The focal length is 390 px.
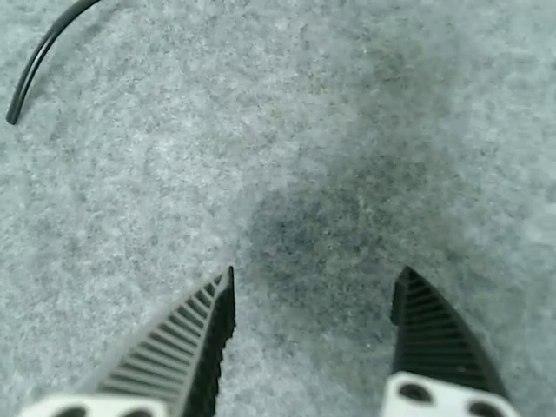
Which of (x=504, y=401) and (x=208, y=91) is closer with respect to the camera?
(x=504, y=401)

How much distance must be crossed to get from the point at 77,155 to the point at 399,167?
5.12 inches

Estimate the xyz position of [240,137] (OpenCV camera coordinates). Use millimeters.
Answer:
(-14, -29, 157)

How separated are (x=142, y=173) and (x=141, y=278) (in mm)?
42

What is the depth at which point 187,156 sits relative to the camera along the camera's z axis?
15.8 centimetres

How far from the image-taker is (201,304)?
0.104 meters

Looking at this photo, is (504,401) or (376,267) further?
(376,267)

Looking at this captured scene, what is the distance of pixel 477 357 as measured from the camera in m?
0.087

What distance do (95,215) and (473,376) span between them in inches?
5.58

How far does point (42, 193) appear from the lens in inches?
6.42

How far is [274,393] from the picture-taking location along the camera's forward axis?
144 millimetres

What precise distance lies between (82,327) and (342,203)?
11.3cm

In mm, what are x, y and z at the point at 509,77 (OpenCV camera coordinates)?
(89, -50, 150)

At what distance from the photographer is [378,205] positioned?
0.490ft

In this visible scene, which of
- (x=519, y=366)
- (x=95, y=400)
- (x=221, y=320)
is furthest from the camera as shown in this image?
(x=519, y=366)

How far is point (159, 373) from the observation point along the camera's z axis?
8.2 centimetres

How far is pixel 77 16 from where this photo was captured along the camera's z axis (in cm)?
16.1

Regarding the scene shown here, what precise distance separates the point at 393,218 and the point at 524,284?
0.051 metres

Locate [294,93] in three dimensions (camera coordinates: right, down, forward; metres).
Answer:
(0.007, -0.047, 0.158)

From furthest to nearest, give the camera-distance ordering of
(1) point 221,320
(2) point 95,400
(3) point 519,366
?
1. (3) point 519,366
2. (1) point 221,320
3. (2) point 95,400

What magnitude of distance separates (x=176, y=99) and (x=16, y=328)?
4.47 inches

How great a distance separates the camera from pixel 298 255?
14.9 cm

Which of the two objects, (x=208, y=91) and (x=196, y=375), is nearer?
(x=196, y=375)
